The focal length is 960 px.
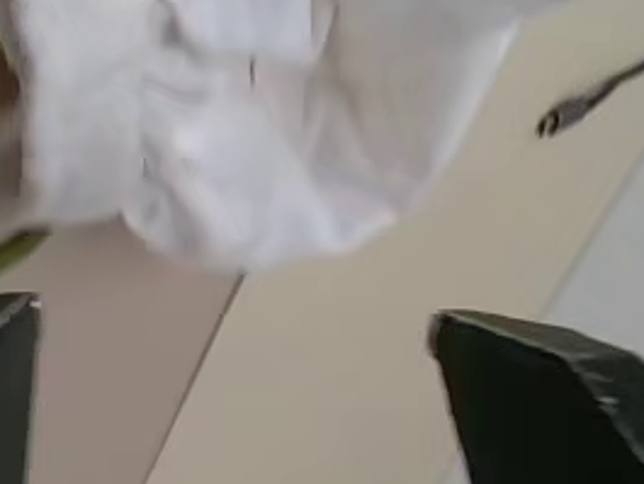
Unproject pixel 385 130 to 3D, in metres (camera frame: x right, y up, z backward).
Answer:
(0.011, 0.020, -0.177)

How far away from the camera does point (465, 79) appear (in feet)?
0.532

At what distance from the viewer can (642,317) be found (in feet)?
1.978

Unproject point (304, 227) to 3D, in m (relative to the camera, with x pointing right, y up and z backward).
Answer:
(-0.004, 0.003, -0.189)

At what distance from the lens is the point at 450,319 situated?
11.1cm

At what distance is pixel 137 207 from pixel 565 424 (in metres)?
0.090

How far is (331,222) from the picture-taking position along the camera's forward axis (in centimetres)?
19.2

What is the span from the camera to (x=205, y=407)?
304mm

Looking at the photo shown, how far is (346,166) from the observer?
0.606 ft

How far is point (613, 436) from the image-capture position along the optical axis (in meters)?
0.074

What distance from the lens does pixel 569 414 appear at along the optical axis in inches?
3.13

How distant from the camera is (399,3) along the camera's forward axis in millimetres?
154

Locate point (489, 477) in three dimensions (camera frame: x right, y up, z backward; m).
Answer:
(0.016, -0.023, -0.095)
